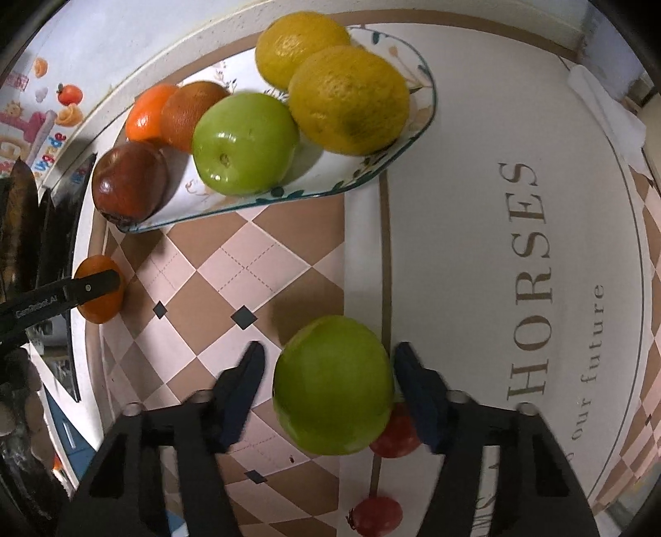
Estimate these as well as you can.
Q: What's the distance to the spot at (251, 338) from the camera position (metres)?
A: 0.146 m.
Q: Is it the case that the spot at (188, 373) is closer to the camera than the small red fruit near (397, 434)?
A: No.
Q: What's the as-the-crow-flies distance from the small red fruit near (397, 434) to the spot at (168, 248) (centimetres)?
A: 19.6 cm.
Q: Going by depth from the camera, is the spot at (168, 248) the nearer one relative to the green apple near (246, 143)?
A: No.
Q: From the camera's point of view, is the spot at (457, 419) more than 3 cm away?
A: Yes.
